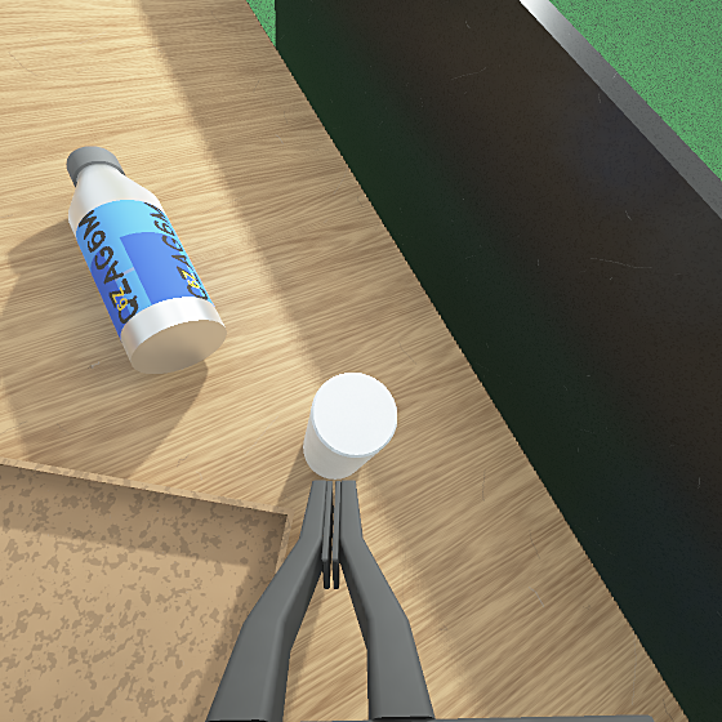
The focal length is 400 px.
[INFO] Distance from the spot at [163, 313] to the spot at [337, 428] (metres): 0.108
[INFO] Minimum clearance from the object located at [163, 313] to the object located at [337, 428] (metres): 0.071
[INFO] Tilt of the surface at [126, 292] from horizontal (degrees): 26
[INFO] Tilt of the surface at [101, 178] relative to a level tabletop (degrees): 24
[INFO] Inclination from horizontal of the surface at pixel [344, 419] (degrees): 0
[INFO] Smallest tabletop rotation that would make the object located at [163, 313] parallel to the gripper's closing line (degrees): 60
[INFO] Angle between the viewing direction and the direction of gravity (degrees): 25
